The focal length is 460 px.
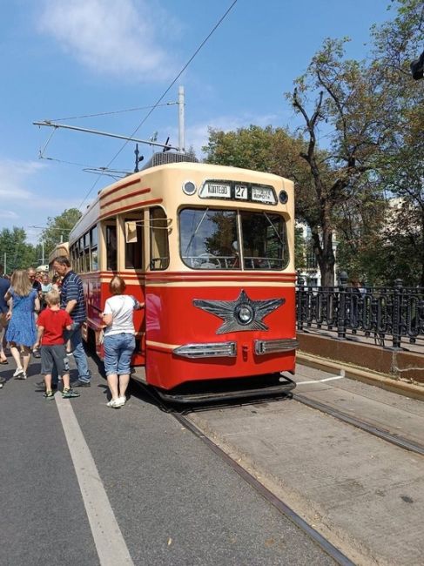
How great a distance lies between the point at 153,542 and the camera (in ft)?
9.83

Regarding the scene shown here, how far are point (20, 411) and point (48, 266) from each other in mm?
18454

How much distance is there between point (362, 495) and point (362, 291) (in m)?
5.41

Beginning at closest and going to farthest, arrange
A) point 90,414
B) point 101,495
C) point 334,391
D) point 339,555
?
1. point 339,555
2. point 101,495
3. point 90,414
4. point 334,391

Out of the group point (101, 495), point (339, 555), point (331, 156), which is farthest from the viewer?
point (331, 156)

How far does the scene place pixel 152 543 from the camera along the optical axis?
2.99 metres

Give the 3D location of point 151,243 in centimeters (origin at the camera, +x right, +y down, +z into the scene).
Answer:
(-78, -51, 599)

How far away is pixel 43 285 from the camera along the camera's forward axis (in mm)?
12953

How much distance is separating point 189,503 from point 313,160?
17.2 m

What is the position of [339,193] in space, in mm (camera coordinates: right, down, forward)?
(5195, -3647, 18859)

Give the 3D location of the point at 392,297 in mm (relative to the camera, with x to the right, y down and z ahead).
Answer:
(2908, 232, 7445)

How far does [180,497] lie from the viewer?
142 inches

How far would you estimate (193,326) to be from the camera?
218 inches

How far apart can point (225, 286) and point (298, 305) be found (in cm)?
506

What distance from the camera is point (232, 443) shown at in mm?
4711

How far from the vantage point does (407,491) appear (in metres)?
3.74

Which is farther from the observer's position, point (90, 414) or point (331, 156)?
point (331, 156)

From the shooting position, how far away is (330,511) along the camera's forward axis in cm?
339

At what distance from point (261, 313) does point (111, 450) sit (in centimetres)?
249

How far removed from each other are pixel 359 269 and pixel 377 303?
1180 cm

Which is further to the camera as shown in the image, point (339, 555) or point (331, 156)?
point (331, 156)

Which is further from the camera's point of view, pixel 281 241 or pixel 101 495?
pixel 281 241

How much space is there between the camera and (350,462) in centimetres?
429
